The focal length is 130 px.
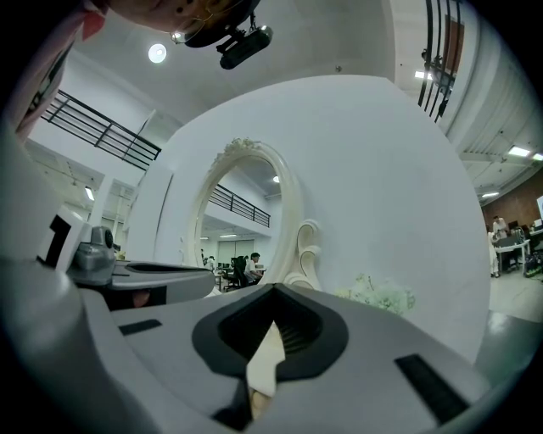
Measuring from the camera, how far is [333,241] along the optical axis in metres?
0.25

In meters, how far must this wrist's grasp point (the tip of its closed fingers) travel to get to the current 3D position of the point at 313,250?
0.17

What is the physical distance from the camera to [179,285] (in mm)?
83

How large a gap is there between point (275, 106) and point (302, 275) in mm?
739

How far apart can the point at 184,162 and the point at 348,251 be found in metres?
1.16

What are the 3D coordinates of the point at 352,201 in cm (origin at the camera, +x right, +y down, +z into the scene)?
(17.9, -3.7, 26.5)

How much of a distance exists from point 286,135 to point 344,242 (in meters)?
0.40

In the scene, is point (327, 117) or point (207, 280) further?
point (327, 117)

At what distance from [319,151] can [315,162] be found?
0.04 metres

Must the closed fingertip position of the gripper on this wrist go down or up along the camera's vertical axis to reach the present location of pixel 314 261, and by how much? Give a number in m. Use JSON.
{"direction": "down", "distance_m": 0.035}

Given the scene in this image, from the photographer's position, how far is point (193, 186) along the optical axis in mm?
628

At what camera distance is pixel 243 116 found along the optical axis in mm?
626

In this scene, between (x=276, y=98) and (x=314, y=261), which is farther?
(x=276, y=98)

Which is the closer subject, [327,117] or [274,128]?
[327,117]

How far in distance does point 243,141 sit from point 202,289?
1.862ft

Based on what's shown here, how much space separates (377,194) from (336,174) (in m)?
0.11

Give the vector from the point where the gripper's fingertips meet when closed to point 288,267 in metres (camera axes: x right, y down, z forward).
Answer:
(0.038, 0.052, 0.152)

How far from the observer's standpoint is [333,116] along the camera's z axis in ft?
1.20

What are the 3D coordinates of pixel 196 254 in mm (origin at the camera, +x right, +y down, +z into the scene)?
(-306, 146, 452)

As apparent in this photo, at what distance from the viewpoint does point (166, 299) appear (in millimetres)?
73

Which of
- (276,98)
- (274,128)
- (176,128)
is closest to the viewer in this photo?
(274,128)

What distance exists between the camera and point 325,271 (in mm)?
238

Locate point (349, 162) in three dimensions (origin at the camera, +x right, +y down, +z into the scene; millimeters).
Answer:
(197, -146, 295)

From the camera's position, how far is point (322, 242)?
0.26 meters

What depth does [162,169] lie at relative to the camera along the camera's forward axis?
982mm

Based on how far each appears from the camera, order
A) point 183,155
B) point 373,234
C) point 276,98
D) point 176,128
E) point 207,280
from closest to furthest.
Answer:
point 207,280, point 373,234, point 276,98, point 183,155, point 176,128

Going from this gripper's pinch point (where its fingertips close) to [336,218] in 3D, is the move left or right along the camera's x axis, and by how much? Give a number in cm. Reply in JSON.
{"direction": "right", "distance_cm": 14.5}
